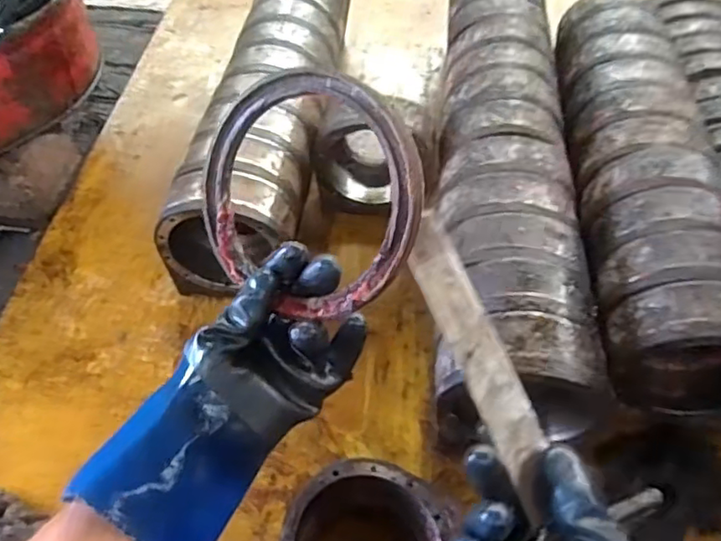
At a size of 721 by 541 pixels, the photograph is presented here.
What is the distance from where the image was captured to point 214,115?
1096 mm

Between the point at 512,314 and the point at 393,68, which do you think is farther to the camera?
the point at 393,68

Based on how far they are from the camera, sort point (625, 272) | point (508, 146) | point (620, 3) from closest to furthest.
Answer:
point (625, 272), point (508, 146), point (620, 3)

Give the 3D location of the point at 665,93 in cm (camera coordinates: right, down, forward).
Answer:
(53.8, -31.4, 111.7)

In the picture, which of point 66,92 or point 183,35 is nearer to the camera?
point 66,92

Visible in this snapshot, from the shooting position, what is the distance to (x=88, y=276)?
109.7 cm

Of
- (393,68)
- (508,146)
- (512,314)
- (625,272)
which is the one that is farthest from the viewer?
(393,68)

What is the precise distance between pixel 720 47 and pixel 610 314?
74.8 centimetres

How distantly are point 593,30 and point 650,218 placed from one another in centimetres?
53.6

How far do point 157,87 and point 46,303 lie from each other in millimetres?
689

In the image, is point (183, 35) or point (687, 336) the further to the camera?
point (183, 35)

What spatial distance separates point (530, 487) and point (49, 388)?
0.841 metres

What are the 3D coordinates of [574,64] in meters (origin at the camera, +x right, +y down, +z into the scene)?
(0.436, -0.422, 1.279)

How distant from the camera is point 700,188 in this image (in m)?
0.967

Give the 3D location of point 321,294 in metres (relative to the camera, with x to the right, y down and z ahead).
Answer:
(-0.026, 0.016, 0.393)

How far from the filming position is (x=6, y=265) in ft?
3.603

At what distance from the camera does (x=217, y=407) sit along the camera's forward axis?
1.240 feet

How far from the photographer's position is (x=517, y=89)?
1117 millimetres

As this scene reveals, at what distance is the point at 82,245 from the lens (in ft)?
3.745

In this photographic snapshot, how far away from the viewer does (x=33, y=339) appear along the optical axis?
100.3cm

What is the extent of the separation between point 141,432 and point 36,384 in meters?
0.718

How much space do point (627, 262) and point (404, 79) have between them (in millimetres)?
827

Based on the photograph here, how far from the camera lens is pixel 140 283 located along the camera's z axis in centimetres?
110.1
